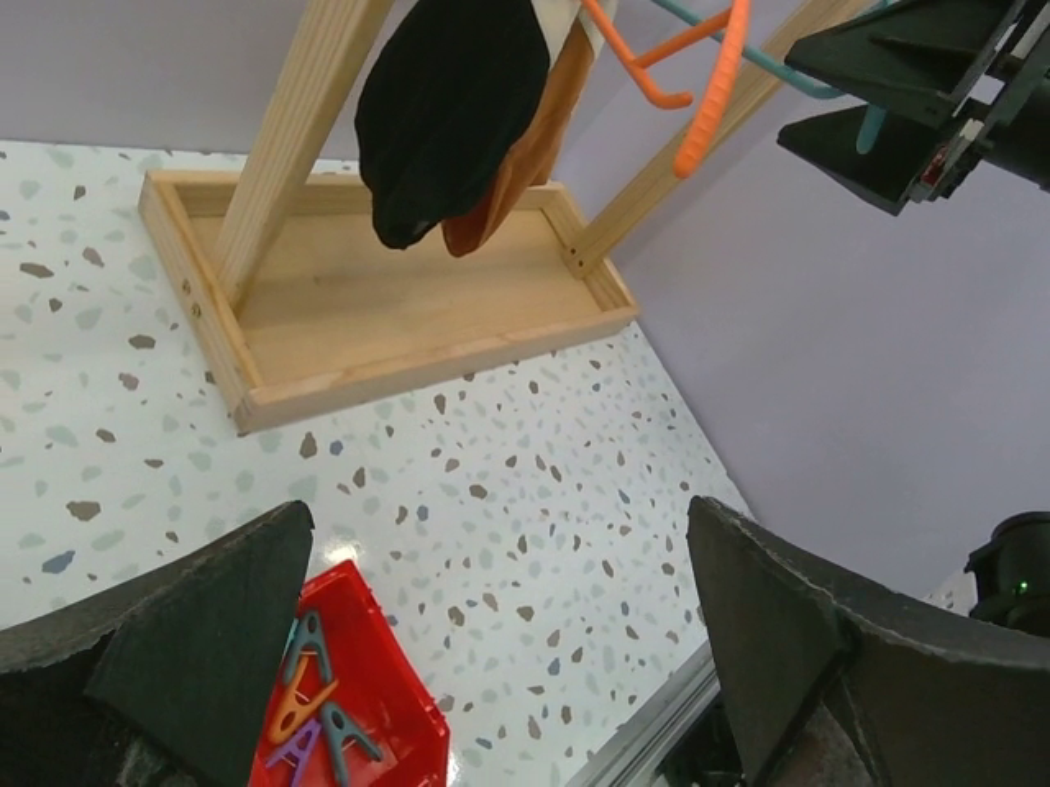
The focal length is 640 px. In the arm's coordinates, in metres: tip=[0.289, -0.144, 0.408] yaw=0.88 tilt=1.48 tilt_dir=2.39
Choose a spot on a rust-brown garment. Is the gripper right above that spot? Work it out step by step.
Rust-brown garment: pixel (527, 168)
Spot straight below the gripper: (177, 727)
Offset right in the image ≈ 0.104 m
Offset up in the image ≈ 0.389 m
Image right, in the arm's axes = (cos(yaw), sin(yaw)) = (cos(0.88), sin(0.88)) = (0.637, 0.771)
Image up, in the arm's axes = (-sin(yaw), cos(yaw)) = (-0.771, 0.637)
Move = offset right * image right + offset up * image up = 0.104 * (0.637, 0.771) + 0.389 * (-0.771, 0.637) = (-0.234, 0.328) m
Target = tip + move = (0.289, -0.144) + (-0.234, 0.328) = (0.055, 0.184) m
Distance to move = sqrt((-0.234)^2 + 0.328^2) = 0.403 m
Lined up (within 0.02 m)? 0.403 >= 0.02, so no
